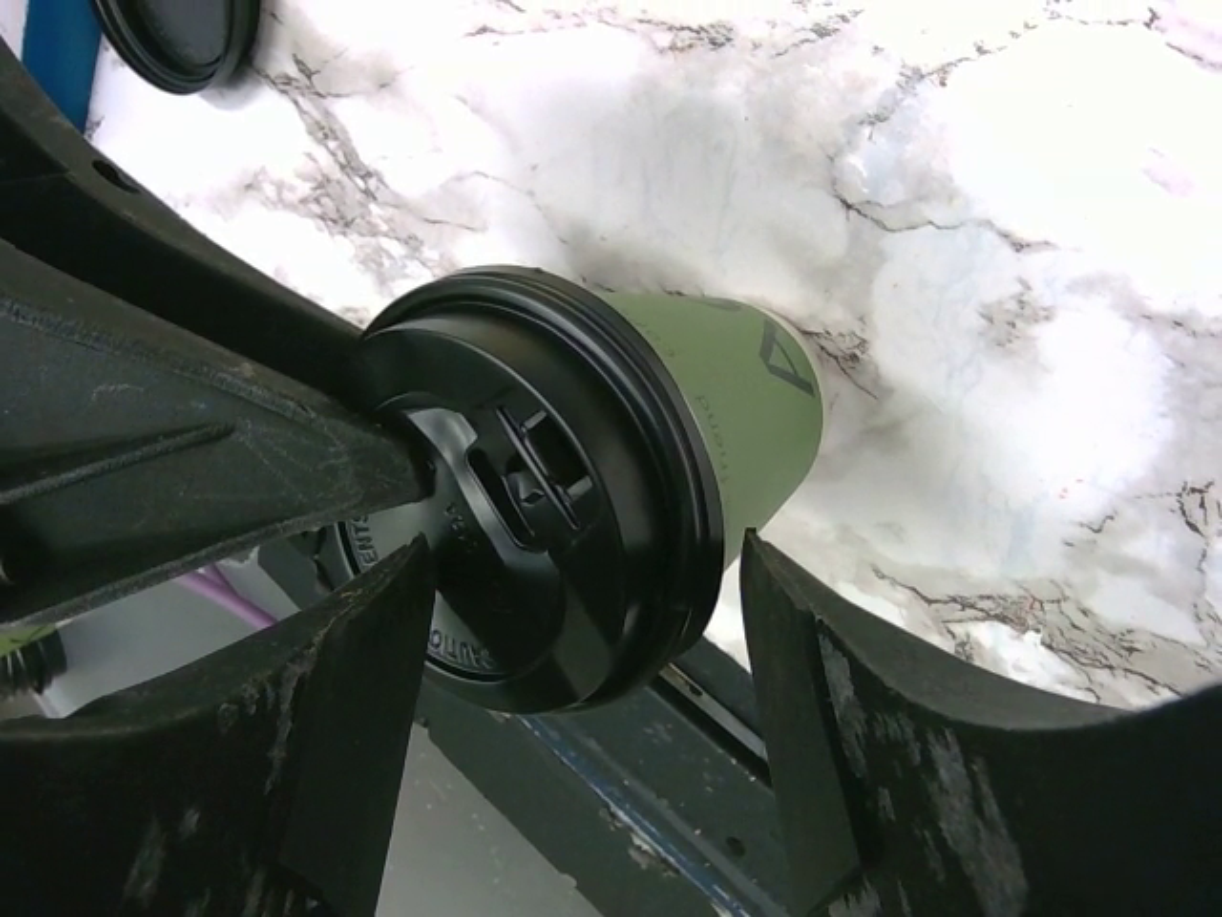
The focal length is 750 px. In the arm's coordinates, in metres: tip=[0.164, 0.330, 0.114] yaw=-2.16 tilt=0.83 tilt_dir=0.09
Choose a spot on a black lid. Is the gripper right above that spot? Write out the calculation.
Black lid: at (184, 48)
Where the gripper would land: (585, 561)
Offset right in the picture ≈ -0.282 m
Offset up in the picture ≈ 0.153 m
Picture right, in the arm's axes = (cos(yaw), sin(yaw)) = (cos(-2.16), sin(-2.16)) = (-0.556, -0.831)
Picture up, in the arm's axes = (-sin(yaw), cos(yaw)) = (0.831, -0.556)
Move = offset right * picture right + offset up * picture up = -0.282 * (-0.556, -0.831) + 0.153 * (0.831, -0.556) = (0.284, 0.149) m
Target = tip + move = (0.164, 0.330) + (0.284, 0.149) = (0.448, 0.479) m
Length of the move = sqrt(0.284^2 + 0.149^2) = 0.321 m
Lined up (within 0.02 m)? 0.321 >= 0.02, so no
